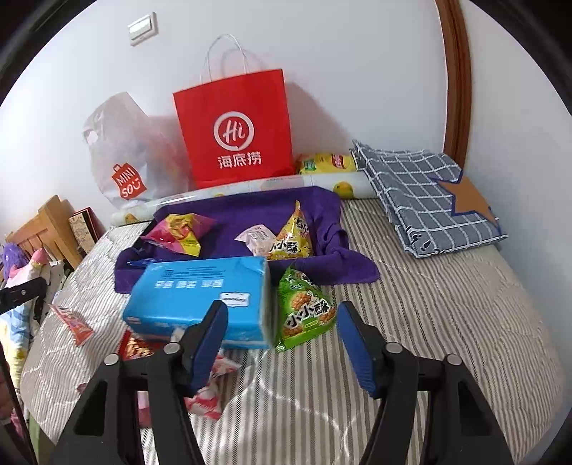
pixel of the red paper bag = (x=235, y=132)
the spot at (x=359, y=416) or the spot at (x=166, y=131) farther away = spot at (x=166, y=131)
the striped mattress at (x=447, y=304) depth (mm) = 209
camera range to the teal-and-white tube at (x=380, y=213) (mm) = not found
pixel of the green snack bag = (x=307, y=311)
